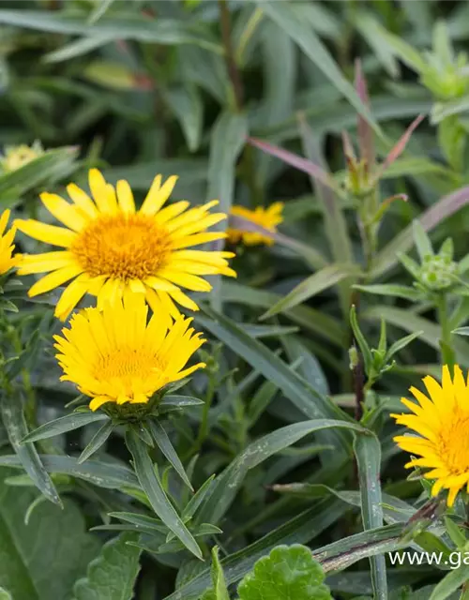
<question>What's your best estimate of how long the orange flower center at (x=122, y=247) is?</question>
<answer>Around 1.9 centimeters long.</answer>
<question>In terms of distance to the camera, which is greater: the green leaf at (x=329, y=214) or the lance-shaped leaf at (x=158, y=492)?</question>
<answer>I think the green leaf.</answer>
